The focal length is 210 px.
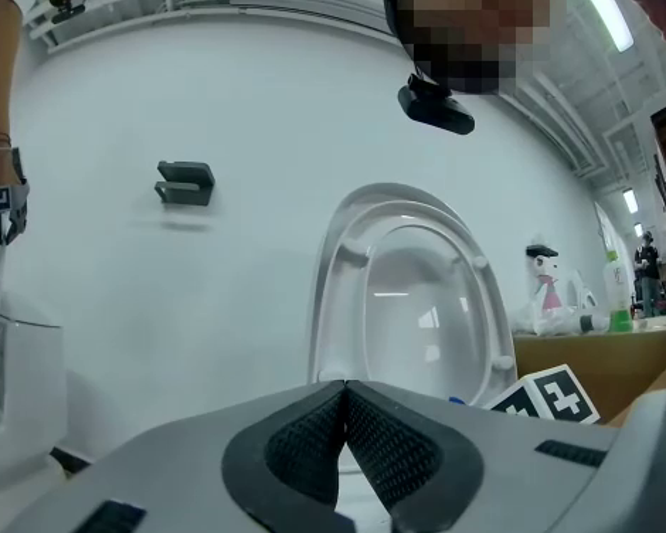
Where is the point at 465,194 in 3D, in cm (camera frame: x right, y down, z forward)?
(67.8, -37.8, 96.6)

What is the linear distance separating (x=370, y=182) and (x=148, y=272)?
2.818 ft

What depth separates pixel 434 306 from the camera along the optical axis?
391 mm

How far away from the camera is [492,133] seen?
1267 millimetres

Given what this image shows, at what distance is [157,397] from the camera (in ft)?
1.556

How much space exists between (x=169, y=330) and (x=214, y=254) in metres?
0.272

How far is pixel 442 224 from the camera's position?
40.3cm

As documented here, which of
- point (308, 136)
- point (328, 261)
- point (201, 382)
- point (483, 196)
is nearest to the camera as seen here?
point (328, 261)

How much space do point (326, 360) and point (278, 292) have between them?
0.394 meters

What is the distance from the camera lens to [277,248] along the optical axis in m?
0.671

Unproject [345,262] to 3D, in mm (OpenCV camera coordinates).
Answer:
(19, -6, 336)

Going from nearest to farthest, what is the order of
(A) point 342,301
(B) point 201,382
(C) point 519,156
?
(A) point 342,301
(B) point 201,382
(C) point 519,156

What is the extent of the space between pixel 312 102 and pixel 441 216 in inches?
34.70

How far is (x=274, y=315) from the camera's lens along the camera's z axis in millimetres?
619

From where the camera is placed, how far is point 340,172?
2.631ft

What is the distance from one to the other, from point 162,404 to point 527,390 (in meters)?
0.825

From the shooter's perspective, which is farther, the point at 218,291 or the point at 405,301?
the point at 218,291

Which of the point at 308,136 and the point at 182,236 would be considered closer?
the point at 182,236

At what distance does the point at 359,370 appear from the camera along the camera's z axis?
27.7cm

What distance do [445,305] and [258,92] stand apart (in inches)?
45.25

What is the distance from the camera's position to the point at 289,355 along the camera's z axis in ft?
1.967

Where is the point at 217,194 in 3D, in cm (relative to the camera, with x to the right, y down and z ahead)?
(-39.5, -24.8, 66.9)

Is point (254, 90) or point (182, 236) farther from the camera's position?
point (254, 90)
